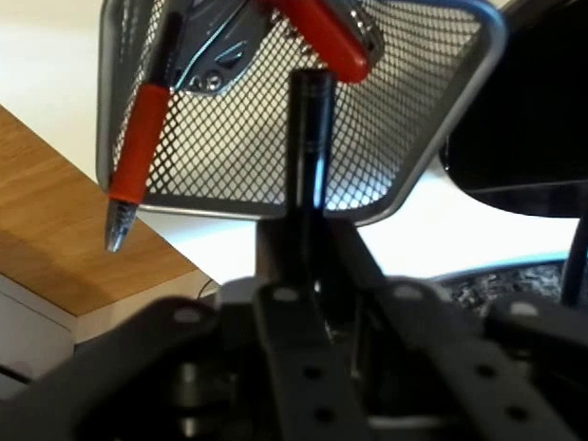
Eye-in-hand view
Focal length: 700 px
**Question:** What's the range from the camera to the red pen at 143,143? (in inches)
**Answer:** 8.2 inches

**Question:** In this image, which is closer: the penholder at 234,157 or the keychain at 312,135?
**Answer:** the keychain

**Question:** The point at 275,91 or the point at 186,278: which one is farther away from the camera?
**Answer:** the point at 186,278

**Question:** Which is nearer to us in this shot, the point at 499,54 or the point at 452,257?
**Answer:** the point at 499,54

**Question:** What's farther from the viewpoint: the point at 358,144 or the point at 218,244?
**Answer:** the point at 218,244

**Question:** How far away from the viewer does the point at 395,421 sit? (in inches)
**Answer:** 4.0 inches

